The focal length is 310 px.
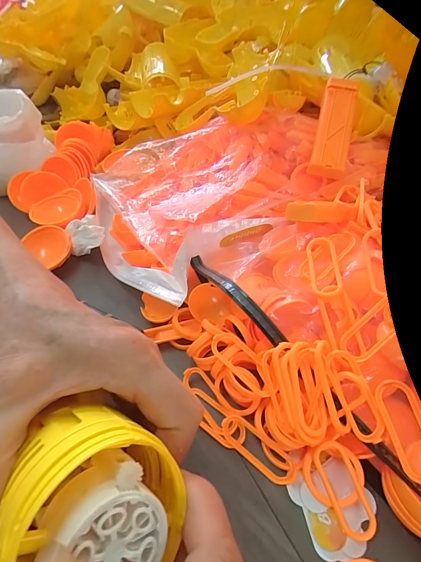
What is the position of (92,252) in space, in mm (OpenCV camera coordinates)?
(-122, -30, 322)

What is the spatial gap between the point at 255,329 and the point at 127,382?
0.423 ft

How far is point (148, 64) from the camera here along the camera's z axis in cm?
43.3

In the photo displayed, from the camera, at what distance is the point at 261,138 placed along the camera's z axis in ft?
1.101

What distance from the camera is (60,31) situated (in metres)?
0.579

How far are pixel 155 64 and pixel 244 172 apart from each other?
0.261 meters

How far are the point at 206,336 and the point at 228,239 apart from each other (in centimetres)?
9.6

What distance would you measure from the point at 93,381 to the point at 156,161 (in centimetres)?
27.2

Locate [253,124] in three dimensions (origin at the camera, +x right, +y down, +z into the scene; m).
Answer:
(0.048, -0.175, 0.348)

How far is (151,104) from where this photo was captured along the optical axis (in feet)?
1.265

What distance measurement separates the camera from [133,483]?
0.331 feet

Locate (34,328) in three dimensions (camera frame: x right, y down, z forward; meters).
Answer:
(-0.073, 0.020, 0.130)

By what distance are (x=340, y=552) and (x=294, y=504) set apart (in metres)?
0.031

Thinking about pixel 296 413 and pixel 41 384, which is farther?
pixel 296 413

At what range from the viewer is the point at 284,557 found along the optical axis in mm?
177

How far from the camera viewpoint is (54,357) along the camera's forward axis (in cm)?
12.5

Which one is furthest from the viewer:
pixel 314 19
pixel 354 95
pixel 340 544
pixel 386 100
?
pixel 314 19

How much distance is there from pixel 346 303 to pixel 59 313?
0.173m

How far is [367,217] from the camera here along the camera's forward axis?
247 mm

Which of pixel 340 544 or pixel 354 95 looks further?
pixel 354 95

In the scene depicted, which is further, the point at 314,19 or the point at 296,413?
the point at 314,19

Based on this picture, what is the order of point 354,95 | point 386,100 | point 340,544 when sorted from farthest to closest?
point 386,100 > point 354,95 > point 340,544

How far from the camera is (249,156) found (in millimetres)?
316
